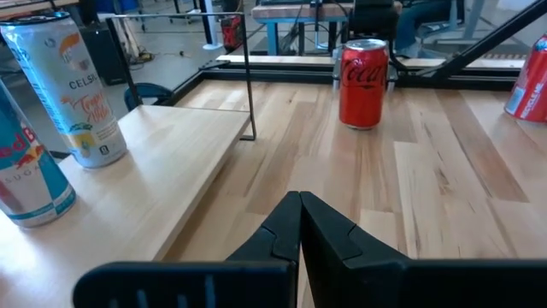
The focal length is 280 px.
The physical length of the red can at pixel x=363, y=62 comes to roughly 12.7 cm.
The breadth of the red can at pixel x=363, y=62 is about 6.0 cm.
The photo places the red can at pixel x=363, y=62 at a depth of 36.9 cm.
